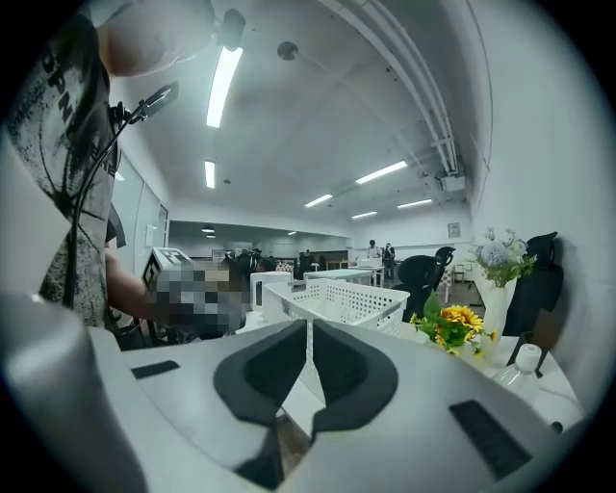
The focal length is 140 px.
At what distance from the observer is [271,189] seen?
515.7 centimetres

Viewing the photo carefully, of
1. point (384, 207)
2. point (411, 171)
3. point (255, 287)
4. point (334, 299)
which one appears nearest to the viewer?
point (334, 299)

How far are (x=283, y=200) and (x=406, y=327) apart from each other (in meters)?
6.05

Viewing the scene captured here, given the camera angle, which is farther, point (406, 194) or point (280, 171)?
point (406, 194)

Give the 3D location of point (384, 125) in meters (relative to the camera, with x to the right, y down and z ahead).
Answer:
(1.528, -2.521, 2.246)

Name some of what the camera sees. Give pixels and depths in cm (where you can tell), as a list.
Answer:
- basket [337, 301]: 53.0 cm
- sunflowers [451, 323]

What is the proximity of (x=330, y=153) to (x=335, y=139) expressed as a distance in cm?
52.0

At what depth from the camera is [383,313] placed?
220 mm

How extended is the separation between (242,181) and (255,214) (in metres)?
1.27

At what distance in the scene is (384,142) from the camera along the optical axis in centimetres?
271.0

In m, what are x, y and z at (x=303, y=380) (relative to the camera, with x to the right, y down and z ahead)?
(-0.015, 0.325, 0.287)

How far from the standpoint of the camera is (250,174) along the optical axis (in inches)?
166.93

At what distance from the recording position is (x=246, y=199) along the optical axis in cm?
498.8

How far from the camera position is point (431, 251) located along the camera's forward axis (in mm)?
4725

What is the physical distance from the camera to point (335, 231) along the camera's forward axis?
22.465 feet

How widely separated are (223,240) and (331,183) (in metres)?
4.54

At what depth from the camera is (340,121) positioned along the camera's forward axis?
7.634 feet

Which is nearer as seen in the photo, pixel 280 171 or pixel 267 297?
pixel 267 297
